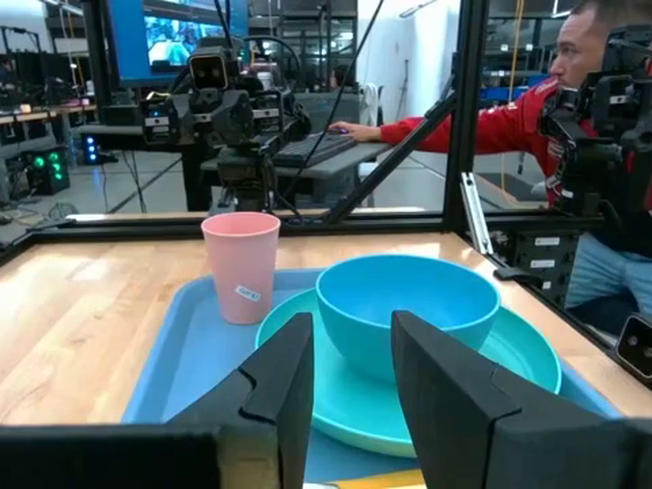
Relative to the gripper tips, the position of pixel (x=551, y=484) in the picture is lower.
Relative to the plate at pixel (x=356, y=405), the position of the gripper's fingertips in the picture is higher.
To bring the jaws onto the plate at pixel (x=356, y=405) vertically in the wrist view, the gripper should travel 0.181 meters down.
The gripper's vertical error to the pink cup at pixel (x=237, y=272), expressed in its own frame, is 0.119 meters down.
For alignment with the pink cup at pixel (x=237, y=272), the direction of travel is left.
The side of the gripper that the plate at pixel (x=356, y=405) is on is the right.
